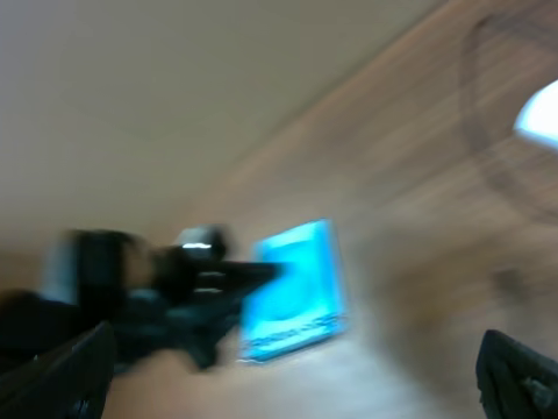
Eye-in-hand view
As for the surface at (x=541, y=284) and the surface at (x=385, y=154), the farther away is the surface at (x=385, y=154).
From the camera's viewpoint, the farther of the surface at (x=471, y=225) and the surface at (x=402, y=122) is the surface at (x=402, y=122).
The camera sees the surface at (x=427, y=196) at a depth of 18.3 inches.
